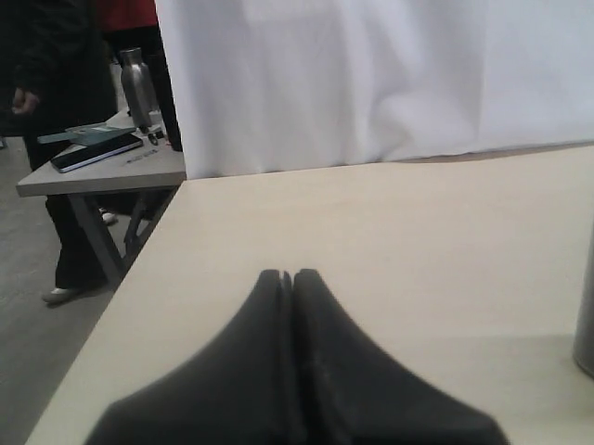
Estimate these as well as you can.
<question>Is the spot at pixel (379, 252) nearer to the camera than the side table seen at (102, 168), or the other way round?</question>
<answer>spot at pixel (379, 252)</answer>
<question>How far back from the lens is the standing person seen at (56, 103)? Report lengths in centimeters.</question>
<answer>116.8</answer>
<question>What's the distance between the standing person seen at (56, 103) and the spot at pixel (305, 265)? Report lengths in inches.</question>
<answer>38.5</answer>
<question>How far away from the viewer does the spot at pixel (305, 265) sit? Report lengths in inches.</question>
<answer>18.9</answer>
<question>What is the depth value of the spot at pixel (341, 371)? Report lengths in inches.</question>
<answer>2.7</answer>
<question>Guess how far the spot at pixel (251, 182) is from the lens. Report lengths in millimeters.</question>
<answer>687</answer>
